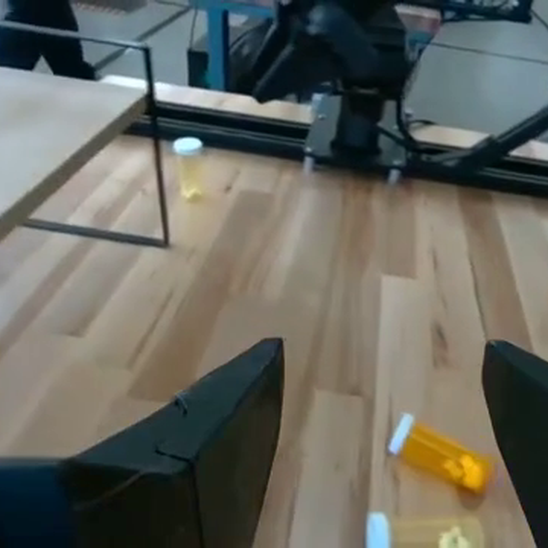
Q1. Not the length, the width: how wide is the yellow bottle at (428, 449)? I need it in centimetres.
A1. 2.4 centimetres

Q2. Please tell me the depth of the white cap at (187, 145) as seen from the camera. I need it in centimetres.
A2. 49.2 centimetres

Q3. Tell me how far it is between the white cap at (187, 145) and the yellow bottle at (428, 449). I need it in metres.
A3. 0.368 metres

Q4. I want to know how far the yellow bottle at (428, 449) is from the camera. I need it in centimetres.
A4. 31.2 centimetres

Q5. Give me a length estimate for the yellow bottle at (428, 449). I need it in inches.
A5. 2.5 inches

